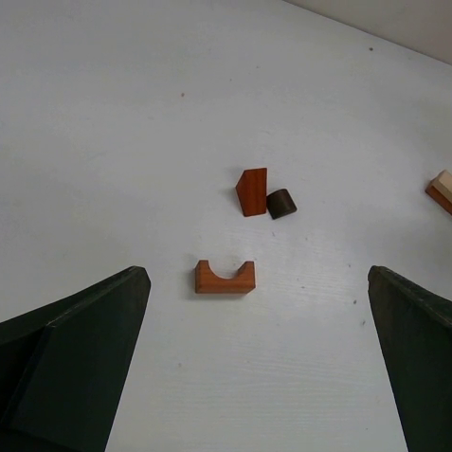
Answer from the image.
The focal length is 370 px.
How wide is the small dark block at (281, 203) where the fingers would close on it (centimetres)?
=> 3.1 cm.
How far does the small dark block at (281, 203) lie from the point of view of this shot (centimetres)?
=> 44.7 cm.
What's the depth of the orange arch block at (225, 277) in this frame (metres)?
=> 0.408 m.
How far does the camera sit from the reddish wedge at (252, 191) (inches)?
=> 17.0 in.
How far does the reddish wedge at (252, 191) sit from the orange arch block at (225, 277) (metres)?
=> 0.103 m.
